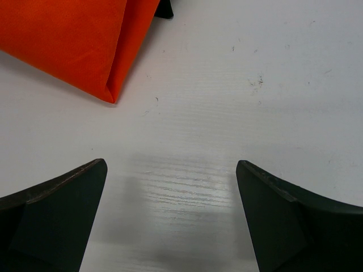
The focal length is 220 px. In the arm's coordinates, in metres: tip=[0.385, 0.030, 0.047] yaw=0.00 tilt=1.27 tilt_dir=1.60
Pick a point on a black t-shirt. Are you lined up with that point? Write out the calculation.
Black t-shirt: pixel (165, 8)
Spot straight below the gripper: (176, 175)
Offset right in the picture ≈ -0.012 m
Offset up in the picture ≈ 0.174 m
Picture right, in the arm's axes = (cos(yaw), sin(yaw)) = (cos(0.00), sin(0.00)) = (1.000, 0.000)
Picture up, in the arm's axes = (-sin(yaw), cos(yaw)) = (0.000, 1.000)
Move = offset right × picture right + offset up × picture up = -0.012 × (1.000, 0.000) + 0.174 × (0.000, 1.000) = (-0.012, 0.174) m
Target = tip + move = (0.385, 0.030) + (-0.012, 0.174) = (0.373, 0.204) m
Distance to move = √((-0.012)² + 0.174²) = 0.174 m
Lined up (within 0.02 m)? 0.174 ≥ 0.02, so no
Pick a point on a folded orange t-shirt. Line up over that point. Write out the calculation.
Folded orange t-shirt: pixel (74, 40)
Spot straight below the gripper: (176, 175)
Offset right in the picture ≈ -0.075 m
Offset up in the picture ≈ 0.096 m
Picture right, in the arm's axes = (cos(yaw), sin(yaw)) = (cos(0.00), sin(0.00)) = (1.000, 0.000)
Picture up, in the arm's axes = (-sin(yaw), cos(yaw)) = (0.000, 1.000)
Move = offset right × picture right + offset up × picture up = -0.075 × (1.000, 0.000) + 0.096 × (0.000, 1.000) = (-0.075, 0.096) m
Target = tip + move = (0.385, 0.030) + (-0.075, 0.096) = (0.310, 0.126) m
Distance to move = √((-0.075)² + 0.096²) = 0.122 m
Lined up before the move (within 0.02 m)? 0.122 ≥ 0.02, so no
